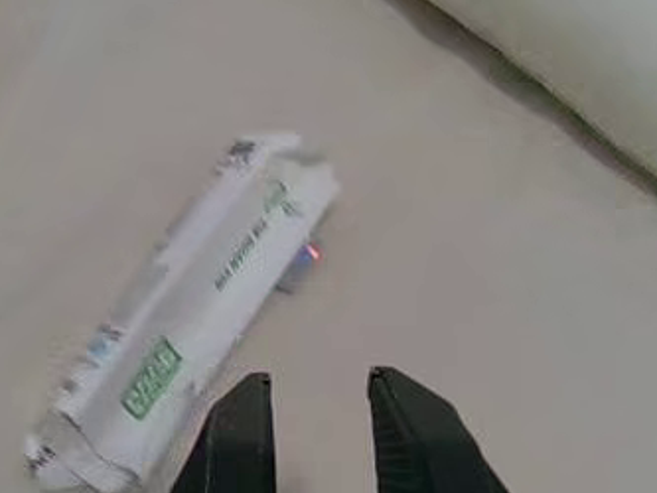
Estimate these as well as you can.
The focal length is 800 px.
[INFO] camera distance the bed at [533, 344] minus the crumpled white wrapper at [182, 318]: 4.2 centimetres
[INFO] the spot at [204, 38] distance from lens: 31.3 centimetres
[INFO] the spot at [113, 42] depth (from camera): 29.9 centimetres
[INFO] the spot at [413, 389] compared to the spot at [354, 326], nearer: the spot at [413, 389]
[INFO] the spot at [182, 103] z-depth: 28.8 centimetres
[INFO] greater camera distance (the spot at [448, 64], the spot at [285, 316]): the spot at [448, 64]
